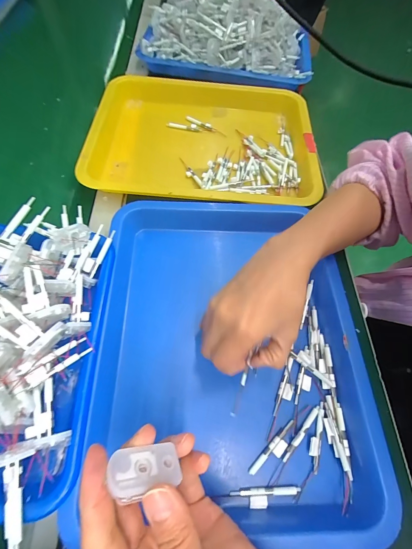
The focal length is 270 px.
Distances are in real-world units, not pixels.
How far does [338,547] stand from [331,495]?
0.133ft

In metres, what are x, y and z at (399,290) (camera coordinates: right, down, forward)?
(0.195, 0.016, 0.273)

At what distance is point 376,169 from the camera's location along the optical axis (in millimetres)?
296

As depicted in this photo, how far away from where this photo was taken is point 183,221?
13.74 inches

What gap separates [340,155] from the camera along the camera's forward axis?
3.759ft

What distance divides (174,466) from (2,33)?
1184mm

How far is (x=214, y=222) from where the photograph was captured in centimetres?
35.2

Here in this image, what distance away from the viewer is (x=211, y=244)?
0.359 meters

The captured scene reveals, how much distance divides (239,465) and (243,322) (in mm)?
139

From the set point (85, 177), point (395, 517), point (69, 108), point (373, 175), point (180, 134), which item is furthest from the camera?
point (69, 108)

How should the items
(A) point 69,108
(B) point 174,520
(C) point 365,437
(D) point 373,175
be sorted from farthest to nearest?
(A) point 69,108 > (D) point 373,175 > (C) point 365,437 > (B) point 174,520

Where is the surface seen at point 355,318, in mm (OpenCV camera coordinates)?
(174, 52, 315)

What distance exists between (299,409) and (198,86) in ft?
1.654

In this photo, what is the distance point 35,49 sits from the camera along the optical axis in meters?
0.842

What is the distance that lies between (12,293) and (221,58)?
0.515 meters

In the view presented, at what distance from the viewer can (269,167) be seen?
409mm

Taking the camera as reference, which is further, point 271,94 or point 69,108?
point 69,108

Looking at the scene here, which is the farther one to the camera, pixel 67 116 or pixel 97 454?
pixel 67 116

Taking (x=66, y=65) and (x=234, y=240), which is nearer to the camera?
(x=234, y=240)

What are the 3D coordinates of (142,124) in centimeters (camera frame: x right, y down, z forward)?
(-11.6, -27.3, 49.4)

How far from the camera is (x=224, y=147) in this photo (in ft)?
1.441

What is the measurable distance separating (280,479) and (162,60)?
2.119 ft

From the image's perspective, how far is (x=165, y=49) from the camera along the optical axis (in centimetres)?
49.4
